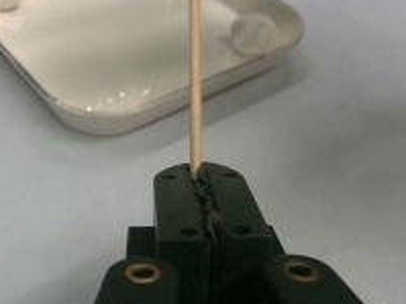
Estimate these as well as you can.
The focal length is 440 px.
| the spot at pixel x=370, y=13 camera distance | 310 mm |
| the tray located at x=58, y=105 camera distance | 179 mm |
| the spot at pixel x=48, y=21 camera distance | 244 mm |
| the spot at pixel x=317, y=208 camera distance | 186 mm |
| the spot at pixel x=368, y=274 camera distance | 168 mm |
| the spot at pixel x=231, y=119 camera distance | 216 mm |
